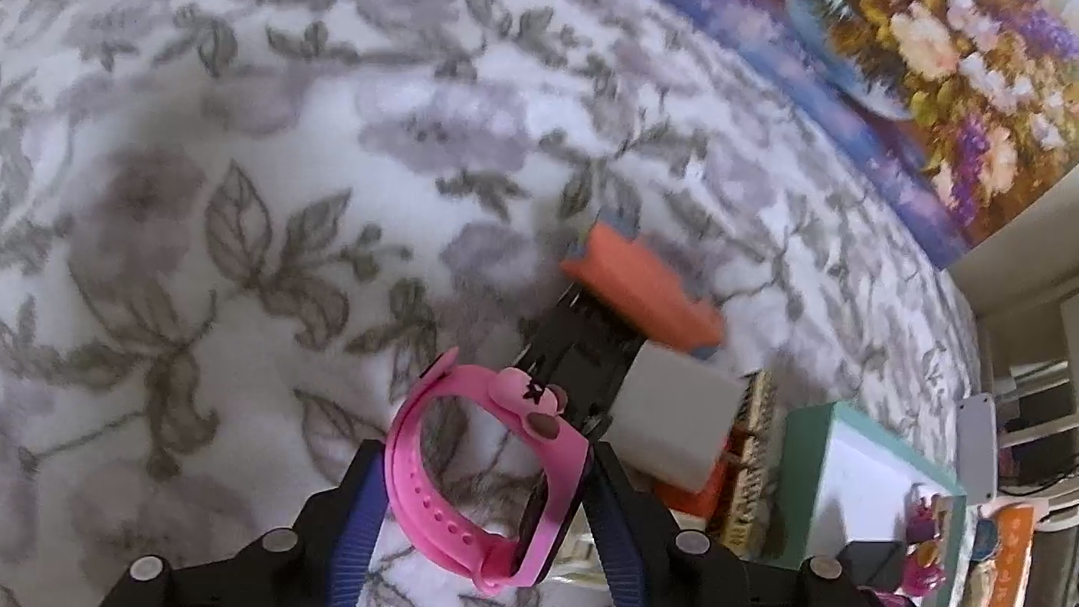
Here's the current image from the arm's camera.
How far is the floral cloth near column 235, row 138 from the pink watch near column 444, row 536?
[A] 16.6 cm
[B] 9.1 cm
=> [A]
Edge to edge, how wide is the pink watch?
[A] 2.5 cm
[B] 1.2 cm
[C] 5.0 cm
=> [C]
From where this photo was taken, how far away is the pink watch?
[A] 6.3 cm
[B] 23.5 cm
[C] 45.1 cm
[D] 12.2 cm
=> [D]
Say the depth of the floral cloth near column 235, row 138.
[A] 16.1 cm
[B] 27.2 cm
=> [A]
